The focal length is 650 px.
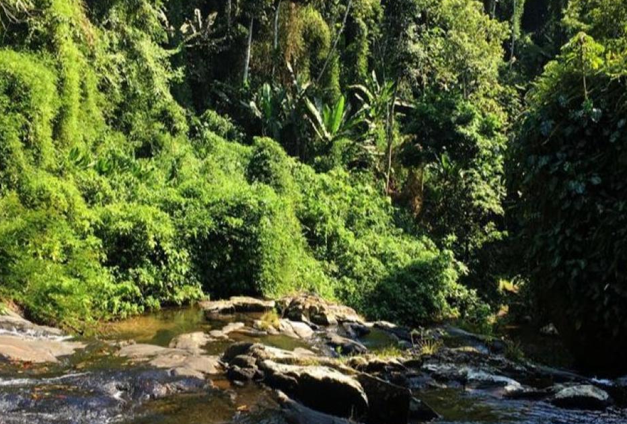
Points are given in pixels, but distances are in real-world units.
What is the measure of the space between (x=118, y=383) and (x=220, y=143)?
45.4 feet

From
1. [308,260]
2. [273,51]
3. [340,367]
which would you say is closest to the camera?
[340,367]

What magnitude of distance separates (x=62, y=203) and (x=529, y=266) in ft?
24.3

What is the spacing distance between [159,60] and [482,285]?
38.8 feet

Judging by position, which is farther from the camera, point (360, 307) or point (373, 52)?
point (373, 52)

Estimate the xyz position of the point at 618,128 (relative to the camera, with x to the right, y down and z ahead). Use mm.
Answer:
(4249, -1166, 8822)

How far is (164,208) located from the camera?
13.2m

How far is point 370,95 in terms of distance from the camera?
81.1ft

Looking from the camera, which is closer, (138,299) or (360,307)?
(138,299)

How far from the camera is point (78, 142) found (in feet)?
45.7

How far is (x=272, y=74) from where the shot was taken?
24955 millimetres

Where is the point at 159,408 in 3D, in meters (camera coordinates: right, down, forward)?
(-1.38, 1.76, 5.81)

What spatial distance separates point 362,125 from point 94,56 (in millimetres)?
11489

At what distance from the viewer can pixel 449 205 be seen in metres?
20.3

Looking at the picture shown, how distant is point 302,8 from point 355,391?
2112 cm

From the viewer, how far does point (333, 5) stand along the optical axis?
25550 mm

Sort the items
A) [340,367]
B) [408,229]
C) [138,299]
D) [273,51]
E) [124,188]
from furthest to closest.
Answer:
[273,51] > [408,229] > [124,188] > [138,299] > [340,367]

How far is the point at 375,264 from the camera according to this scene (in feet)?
53.3

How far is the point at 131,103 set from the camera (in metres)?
17.6

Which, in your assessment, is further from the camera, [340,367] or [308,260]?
[308,260]

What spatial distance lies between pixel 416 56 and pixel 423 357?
51.0 feet

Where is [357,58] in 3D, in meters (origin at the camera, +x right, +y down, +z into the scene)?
(1.87, -6.50, 27.28)

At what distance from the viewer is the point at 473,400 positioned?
23.7ft
